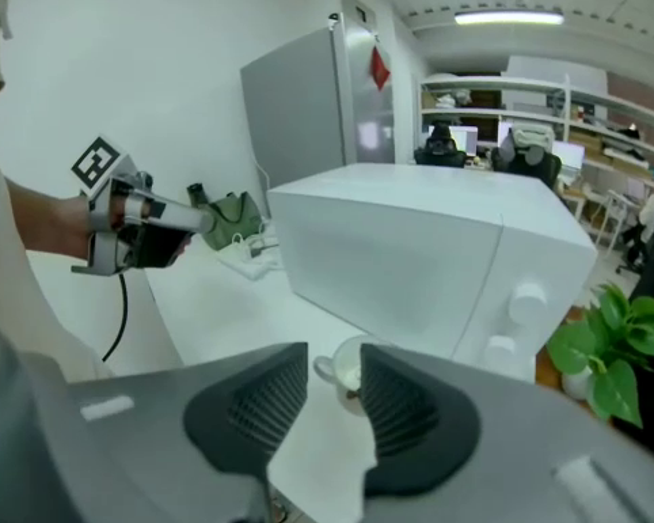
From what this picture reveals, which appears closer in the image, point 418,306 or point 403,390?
point 403,390

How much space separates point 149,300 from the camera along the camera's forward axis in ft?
2.406

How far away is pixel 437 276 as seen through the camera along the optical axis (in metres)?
0.216

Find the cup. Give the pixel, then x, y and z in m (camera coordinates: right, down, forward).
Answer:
[339, 367], at (0.015, 0.131, 0.239)

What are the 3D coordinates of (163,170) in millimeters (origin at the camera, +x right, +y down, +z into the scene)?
(-667, -358, 657)

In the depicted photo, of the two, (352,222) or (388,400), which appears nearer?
(388,400)

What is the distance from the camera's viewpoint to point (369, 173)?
0.381 m

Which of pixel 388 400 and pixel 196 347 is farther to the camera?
pixel 196 347

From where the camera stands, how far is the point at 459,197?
21.0 centimetres

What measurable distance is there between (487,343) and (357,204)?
23.6 centimetres

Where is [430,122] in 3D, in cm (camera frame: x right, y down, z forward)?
(155.9, -206.4, 248.1)

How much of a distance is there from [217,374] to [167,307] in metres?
0.582

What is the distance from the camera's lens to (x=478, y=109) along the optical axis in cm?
185.7

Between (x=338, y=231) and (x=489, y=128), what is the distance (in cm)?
406.9

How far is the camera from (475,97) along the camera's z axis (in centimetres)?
264.4

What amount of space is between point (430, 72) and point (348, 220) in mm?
4254

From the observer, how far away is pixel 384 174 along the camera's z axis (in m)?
0.355

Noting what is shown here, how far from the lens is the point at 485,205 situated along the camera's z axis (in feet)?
0.597
